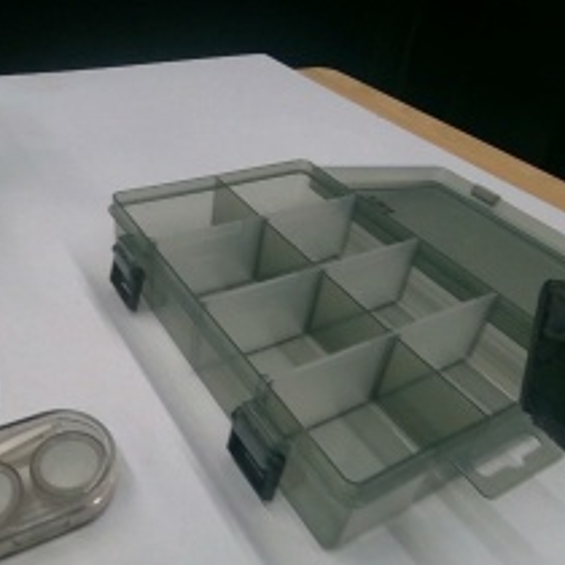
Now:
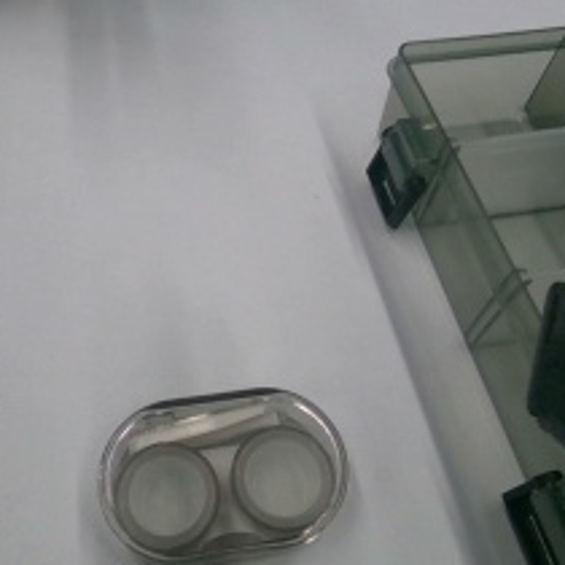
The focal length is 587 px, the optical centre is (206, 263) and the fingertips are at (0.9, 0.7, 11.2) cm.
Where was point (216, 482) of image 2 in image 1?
[19, 479]
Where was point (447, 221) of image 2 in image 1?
[168, 299]
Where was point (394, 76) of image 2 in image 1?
[114, 214]
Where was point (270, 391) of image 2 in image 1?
[54, 411]
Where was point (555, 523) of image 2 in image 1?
[245, 432]
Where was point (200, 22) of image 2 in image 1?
out of view
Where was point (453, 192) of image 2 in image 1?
[163, 274]
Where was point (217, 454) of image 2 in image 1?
[19, 461]
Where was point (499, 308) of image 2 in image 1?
[202, 337]
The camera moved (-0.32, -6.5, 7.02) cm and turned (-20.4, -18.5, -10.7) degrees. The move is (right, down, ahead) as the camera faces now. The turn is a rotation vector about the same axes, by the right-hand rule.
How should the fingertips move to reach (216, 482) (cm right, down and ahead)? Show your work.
Same point in image 1: (19, 479)
Lens distortion: small
With the camera's turn undone = (19, 479) rotated by (20.4, 18.5, 10.7) degrees = (206, 238)
Disparity in y = 238 − 482 = -244 px
Pixels from centre = 238 − 263 = -25 px
Depth = (focal length × move down − pixels from centre × move ahead) / disparity = (587 × (-6.5) − (-25) × 7.02) / (-244) = (-3815.5 − (-175.5)) / (-244) = -3640 / (-244) = 14.9 cm
Right of the camera = (x − centre x) × depth / focal length = (216 − 206) × 14.9 / 587 = 0.3 cm
Down from the camera = (y − centre y) × depth / focal length = (482 − 263) × 14.9 / 587 = 5.6 cm
From the fingertips = (right, down, depth) − fingertips = (0.3, 5.6, 14.9) − (0.9, 0.7, 11.2) = (-0.6, 4.9, 3.7) cm
Between the fingers? no
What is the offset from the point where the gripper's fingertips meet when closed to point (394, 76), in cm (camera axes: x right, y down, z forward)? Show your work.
Same point in image 1: (114, 214)
Lens distortion: small
With the camera's turn undone = (114, 214) rotated by (20.4, 18.5, 10.7) degrees = (340, -14)
Disparity in y = -14 − 76 = -90 px
Pixels from centre = -14 − 263 = -277 px
Depth = (focal length × move down − pixels from centre × move ahead) / disparity = (587 × (-6.5) − (-277) × 7.02) / (-90) = (-3815.5 − (-1944.54)) / (-90) = -1870.96 / (-90) = 20.8 cm
Right of the camera = (x − centre x) × depth / focal length = (394 − 206) × 20.8 / 587 = 6.7 cm
Down from the camera = (y − centre y) × depth / focal length = (76 − 263) × 20.8 / 587 = -6.6 cm
From the fingertips = (right, down, depth) − fingertips = (6.7, -6.6, 20.8) − (0.9, 0.7, 11.2) = (5.8, -7.3, 9.6) cm
Between the fingers? no
